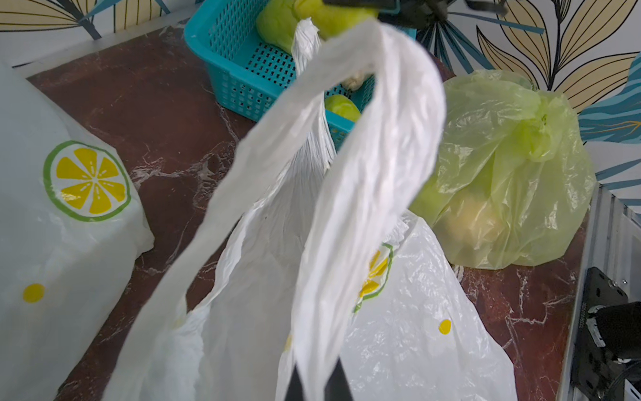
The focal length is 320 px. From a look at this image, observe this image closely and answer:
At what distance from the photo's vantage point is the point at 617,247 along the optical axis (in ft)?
1.974

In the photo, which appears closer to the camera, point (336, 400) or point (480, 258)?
point (336, 400)

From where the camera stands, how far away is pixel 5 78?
23.5cm

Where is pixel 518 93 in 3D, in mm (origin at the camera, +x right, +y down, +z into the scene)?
(221, -113, 353)

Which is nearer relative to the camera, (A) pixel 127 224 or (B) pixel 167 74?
(A) pixel 127 224

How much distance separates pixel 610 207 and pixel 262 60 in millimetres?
723

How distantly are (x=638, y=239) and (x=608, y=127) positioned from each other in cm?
21.4

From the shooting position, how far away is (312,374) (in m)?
0.081

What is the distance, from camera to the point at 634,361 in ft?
1.499

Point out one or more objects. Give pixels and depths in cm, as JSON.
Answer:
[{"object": "knot", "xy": [542, 125], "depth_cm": 34.2}]

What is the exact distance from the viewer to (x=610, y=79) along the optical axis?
0.552 meters

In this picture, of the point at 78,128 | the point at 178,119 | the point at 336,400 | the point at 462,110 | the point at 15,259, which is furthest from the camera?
the point at 178,119

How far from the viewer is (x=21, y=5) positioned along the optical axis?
0.330 metres

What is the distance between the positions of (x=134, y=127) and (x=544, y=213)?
0.491m

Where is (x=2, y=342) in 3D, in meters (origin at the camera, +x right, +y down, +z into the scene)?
(-0.198, 0.082, 0.204)

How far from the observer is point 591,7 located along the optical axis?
1.669 feet

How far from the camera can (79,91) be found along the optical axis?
364mm

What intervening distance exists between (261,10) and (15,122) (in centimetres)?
34.1
